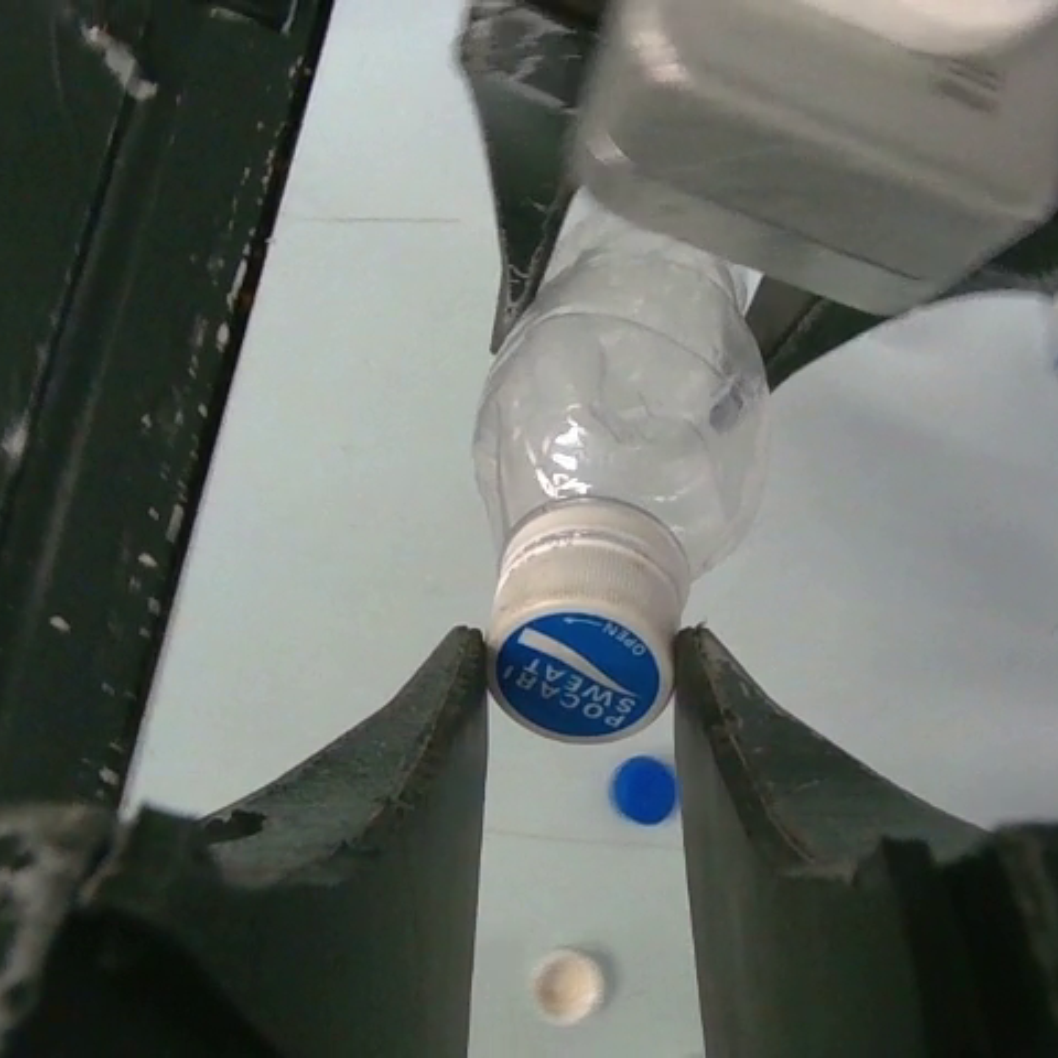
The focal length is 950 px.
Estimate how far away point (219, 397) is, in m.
0.385
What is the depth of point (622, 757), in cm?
43.9
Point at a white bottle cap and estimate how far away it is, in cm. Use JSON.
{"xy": [594, 563], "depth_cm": 14.7}
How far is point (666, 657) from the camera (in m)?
0.141
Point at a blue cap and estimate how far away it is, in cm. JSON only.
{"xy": [644, 787], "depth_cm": 43.4}
